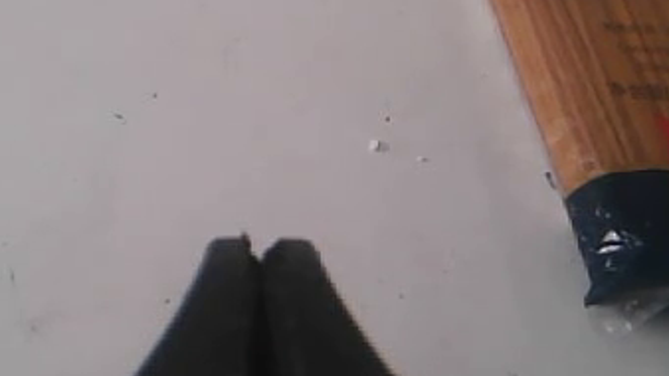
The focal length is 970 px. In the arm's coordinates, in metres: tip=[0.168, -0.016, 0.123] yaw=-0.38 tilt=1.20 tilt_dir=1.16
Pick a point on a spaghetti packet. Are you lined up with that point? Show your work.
Spaghetti packet: at (630, 52)
Going straight down, the gripper lands: below the picture
Offset right in the picture ≈ 0.147 m
Offset up in the picture ≈ 0.195 m
Picture right, in the arm's axes = (cos(yaw), sin(yaw)) = (cos(-0.38), sin(-0.38)) = (0.929, -0.371)
Picture up, in the arm's axes = (-sin(yaw), cos(yaw)) = (0.371, 0.929)
Move = offset right × picture right + offset up × picture up = 0.147 × (0.929, -0.371) + 0.195 × (0.371, 0.929) = (0.209, 0.127) m
Goal = tip + move = (0.168, -0.016) + (0.209, 0.127) = (0.377, 0.111) m
Length of the move = √(0.209² + 0.127²) = 0.245 m
Lined up (within 0.02 m)? 0.245 ≥ 0.02, so no
